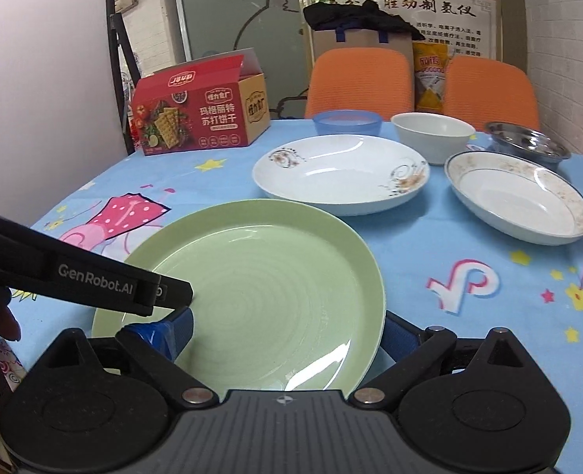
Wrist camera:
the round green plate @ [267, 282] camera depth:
17 centimeters
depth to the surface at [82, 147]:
58 centimeters
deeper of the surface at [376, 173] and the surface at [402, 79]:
the surface at [402, 79]
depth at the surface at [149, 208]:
32 centimeters
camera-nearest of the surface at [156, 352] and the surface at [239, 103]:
the surface at [156, 352]
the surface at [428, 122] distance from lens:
38 centimeters
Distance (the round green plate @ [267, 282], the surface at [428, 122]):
36 centimeters
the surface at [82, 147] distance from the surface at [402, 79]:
94 centimeters
